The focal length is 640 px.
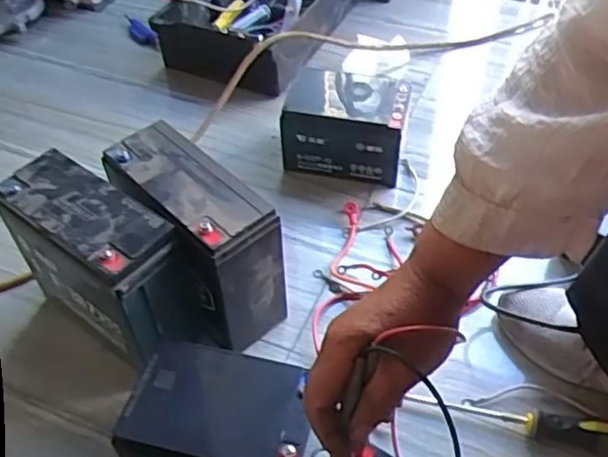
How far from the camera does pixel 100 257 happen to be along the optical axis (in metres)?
0.545

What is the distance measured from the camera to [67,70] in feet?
3.439

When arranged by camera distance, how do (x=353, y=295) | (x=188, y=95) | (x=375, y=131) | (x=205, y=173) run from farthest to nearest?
1. (x=188, y=95)
2. (x=375, y=131)
3. (x=353, y=295)
4. (x=205, y=173)

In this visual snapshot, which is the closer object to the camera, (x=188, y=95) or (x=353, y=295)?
(x=353, y=295)

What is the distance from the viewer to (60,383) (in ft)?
2.163

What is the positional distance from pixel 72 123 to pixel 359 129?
44.6cm

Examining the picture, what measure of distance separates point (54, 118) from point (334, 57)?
0.461 meters

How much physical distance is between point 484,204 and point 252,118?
626mm

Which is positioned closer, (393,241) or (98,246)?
(98,246)

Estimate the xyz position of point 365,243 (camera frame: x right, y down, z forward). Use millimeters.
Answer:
(76, 19, 790)

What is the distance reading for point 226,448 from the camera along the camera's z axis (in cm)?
50.3

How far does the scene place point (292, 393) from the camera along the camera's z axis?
534 millimetres

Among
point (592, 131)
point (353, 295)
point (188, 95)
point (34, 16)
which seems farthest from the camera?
point (34, 16)

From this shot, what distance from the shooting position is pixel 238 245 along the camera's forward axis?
56.8 centimetres

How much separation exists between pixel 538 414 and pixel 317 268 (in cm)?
29.3

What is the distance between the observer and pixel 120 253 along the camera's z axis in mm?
547

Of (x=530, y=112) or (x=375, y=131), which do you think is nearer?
(x=530, y=112)

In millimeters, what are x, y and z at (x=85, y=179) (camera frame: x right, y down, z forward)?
(-208, -46, 609)

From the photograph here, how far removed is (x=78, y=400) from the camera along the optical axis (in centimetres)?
64.7

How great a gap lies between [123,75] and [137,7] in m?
0.207

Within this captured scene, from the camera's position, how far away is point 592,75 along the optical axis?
0.320 m

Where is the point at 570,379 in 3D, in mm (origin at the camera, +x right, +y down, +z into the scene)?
(270, 153, 639)

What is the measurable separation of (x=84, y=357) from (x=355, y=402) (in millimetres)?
378
